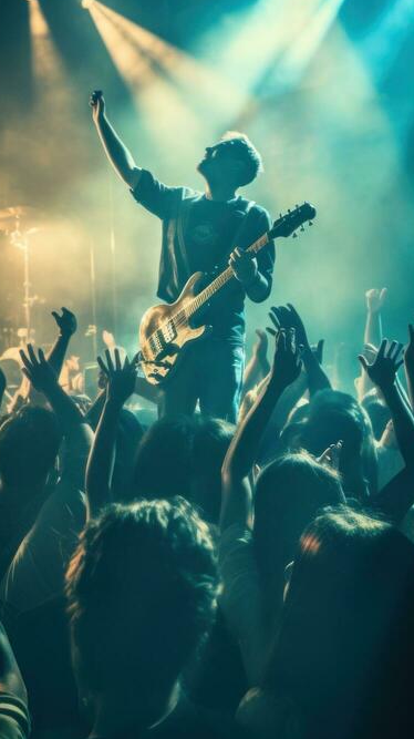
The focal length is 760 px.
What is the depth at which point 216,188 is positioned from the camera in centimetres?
457

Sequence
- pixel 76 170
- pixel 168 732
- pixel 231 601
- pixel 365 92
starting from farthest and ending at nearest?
pixel 76 170 → pixel 365 92 → pixel 231 601 → pixel 168 732

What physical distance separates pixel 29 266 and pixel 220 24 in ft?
16.0

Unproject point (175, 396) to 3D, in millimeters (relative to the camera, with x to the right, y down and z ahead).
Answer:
(-182, 151, 4402)

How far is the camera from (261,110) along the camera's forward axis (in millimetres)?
10316

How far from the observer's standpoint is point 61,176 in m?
12.0

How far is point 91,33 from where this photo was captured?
11102 millimetres

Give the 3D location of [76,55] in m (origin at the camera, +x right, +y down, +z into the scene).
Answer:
(-1.97, -4.75, 11.31)

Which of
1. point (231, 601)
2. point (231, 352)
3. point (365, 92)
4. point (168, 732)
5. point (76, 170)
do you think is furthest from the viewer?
point (76, 170)

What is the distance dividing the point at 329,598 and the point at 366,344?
3725 millimetres

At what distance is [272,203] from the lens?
421 inches

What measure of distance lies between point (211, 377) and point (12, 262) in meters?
8.96

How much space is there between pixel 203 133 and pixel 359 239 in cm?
278

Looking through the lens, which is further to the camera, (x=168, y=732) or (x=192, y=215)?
(x=192, y=215)

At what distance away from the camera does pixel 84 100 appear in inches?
456

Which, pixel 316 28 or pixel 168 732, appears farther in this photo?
pixel 316 28

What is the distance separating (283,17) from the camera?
940 centimetres

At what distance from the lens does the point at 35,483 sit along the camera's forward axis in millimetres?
2299

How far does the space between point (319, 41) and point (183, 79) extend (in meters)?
2.18

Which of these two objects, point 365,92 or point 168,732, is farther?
point 365,92

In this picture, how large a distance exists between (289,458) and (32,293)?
35.6 feet

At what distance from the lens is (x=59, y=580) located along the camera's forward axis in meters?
2.36

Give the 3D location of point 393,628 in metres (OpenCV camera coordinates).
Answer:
(0.29, 0.40, 1.22)
